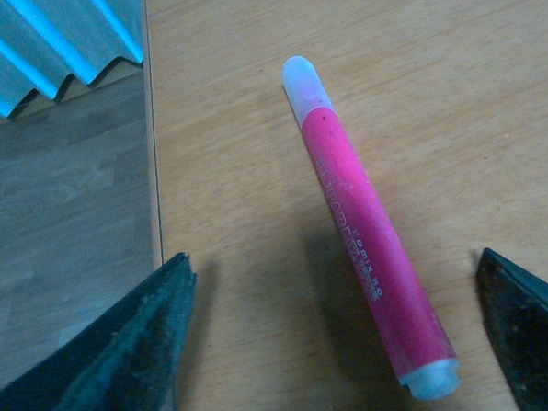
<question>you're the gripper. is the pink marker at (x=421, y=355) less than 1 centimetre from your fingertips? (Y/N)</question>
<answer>N</answer>
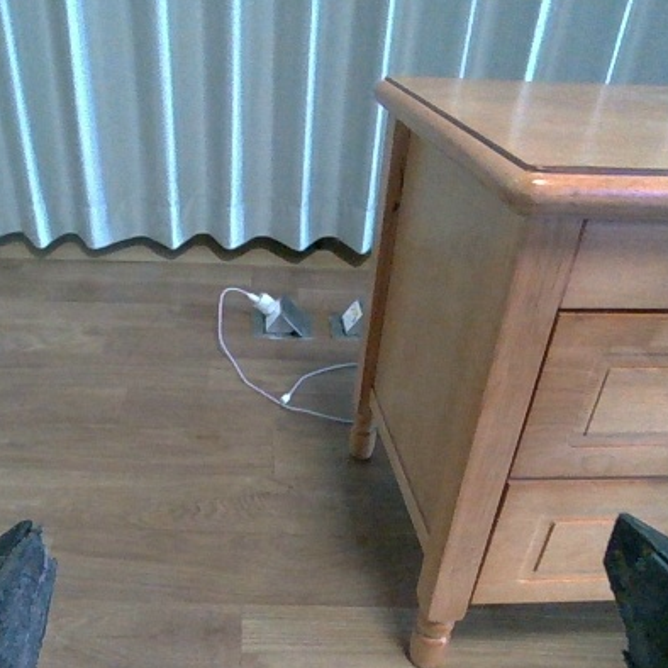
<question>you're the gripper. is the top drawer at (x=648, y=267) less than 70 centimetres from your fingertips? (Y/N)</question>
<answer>Y</answer>
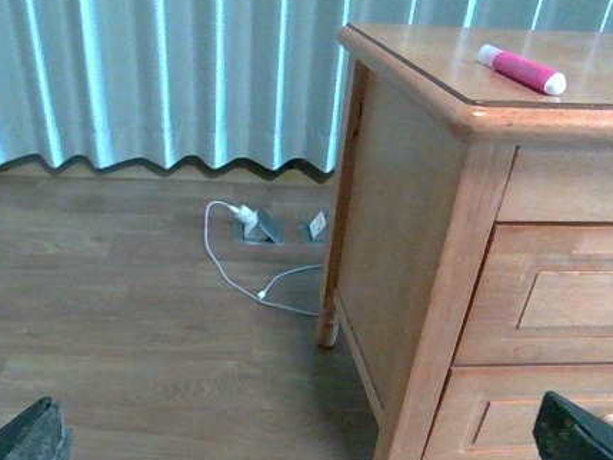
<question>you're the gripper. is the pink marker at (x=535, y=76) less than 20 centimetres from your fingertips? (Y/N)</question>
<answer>N</answer>
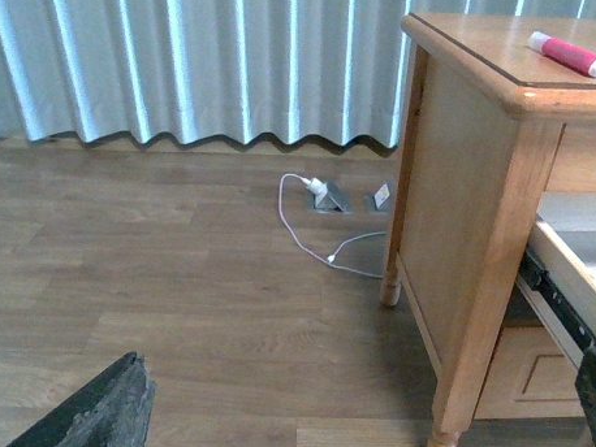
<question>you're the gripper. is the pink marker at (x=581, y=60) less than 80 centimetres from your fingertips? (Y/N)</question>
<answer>Y</answer>
